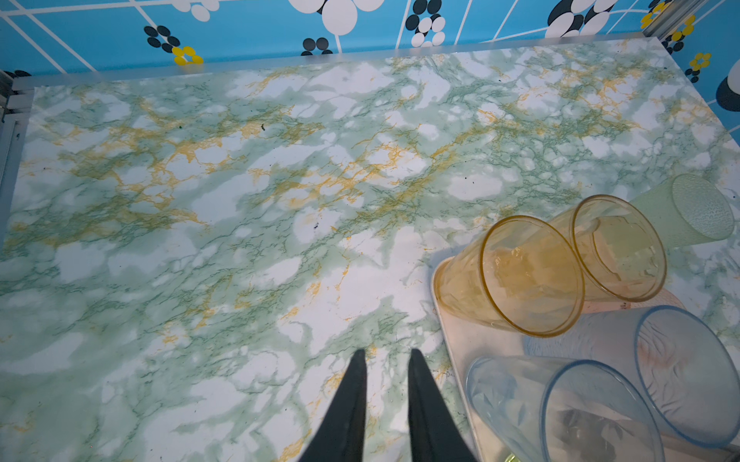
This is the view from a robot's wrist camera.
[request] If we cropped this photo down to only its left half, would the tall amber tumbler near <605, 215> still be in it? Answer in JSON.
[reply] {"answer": "no"}
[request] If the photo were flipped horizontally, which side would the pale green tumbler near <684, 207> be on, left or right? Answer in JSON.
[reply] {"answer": "left"}
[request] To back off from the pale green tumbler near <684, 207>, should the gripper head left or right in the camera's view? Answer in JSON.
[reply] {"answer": "left"}
